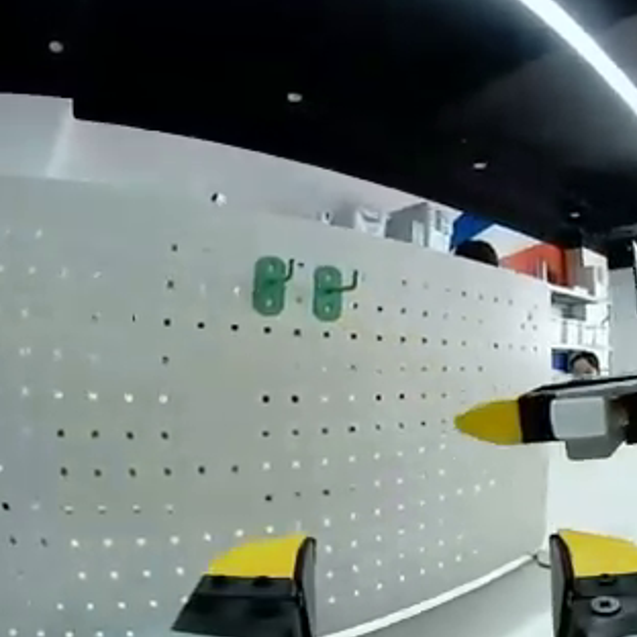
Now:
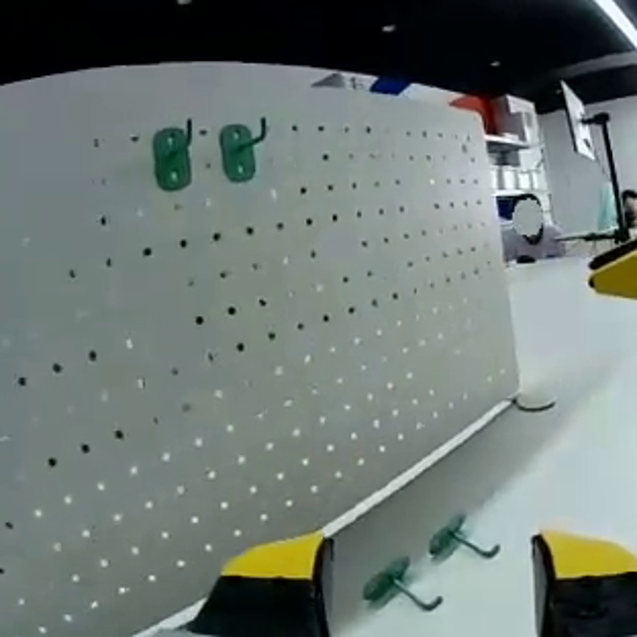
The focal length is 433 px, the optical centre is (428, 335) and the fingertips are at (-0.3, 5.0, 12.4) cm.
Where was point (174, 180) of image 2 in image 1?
[268, 306]
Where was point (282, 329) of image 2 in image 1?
[335, 458]
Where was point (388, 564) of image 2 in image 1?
out of view
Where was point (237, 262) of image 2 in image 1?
[309, 390]
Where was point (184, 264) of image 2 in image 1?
[261, 378]
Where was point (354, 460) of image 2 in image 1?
[373, 584]
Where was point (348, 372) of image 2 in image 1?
[385, 506]
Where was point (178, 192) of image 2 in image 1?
[270, 317]
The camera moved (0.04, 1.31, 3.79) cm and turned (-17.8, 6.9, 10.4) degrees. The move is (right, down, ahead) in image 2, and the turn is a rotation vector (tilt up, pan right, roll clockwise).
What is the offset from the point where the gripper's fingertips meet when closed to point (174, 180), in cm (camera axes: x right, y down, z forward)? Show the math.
In image 1: (268, 306)
Lens distortion: too large to triangulate
Depth ≈ 23.2 cm
Right of the camera ≈ -16.4 cm
Down from the camera ≈ -10.0 cm
Offset = (right, down, depth) - fingertips = (-16.4, -10.0, 23.2) - (-0.3, 5.0, 12.4) = (-16.1, -15.0, 10.8) cm
Would the fingertips close on that exact spot? no
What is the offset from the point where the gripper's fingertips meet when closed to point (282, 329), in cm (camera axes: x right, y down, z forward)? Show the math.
In image 1: (335, 458)
Lens distortion: too large to triangulate
Depth ≈ 30.4 cm
Right of the camera ≈ -10.7 cm
Down from the camera ≈ -0.5 cm
Offset = (right, down, depth) - fingertips = (-10.7, -0.5, 30.4) - (-0.3, 5.0, 12.4) = (-10.4, -5.5, 18.0) cm
Would the fingertips close on that exact spot? no
